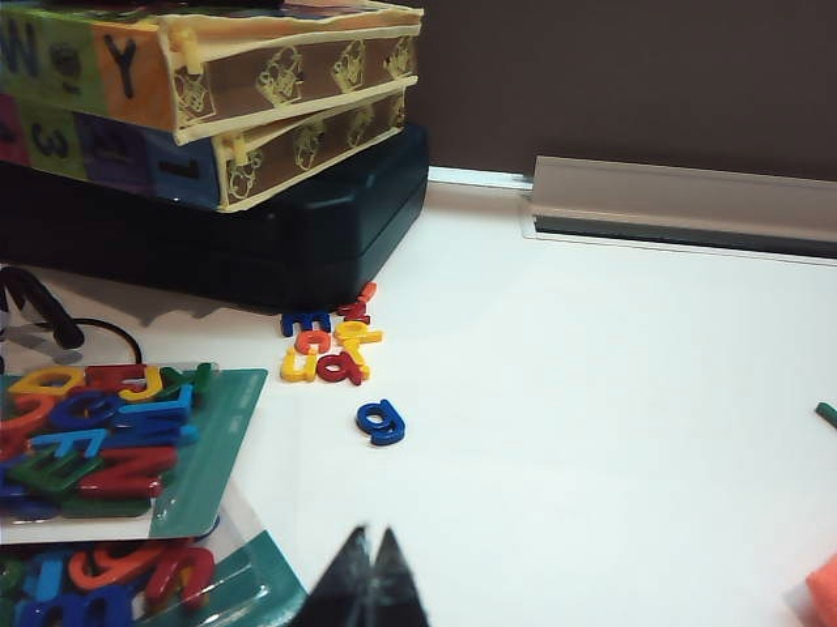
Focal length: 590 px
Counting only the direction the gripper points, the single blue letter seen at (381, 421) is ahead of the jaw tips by 206 mm.
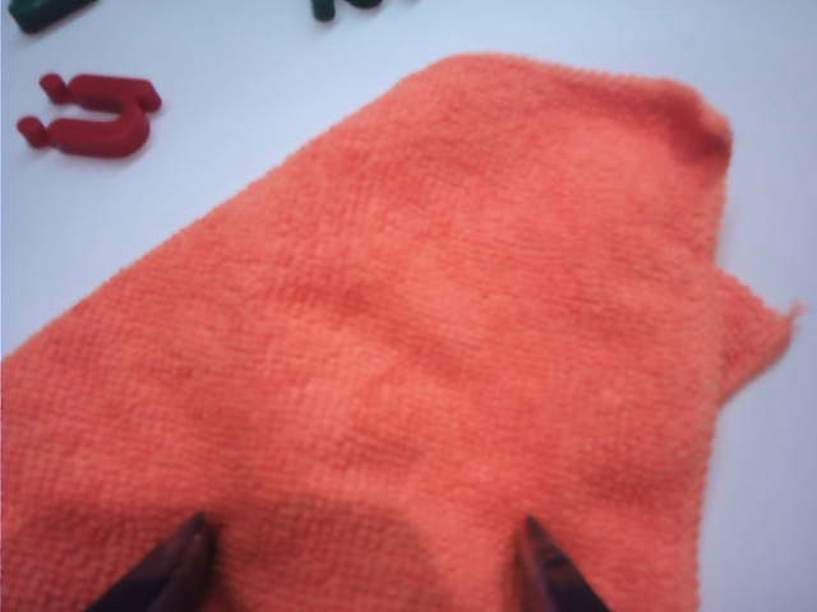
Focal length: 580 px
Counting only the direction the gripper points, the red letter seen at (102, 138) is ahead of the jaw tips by 77 mm.
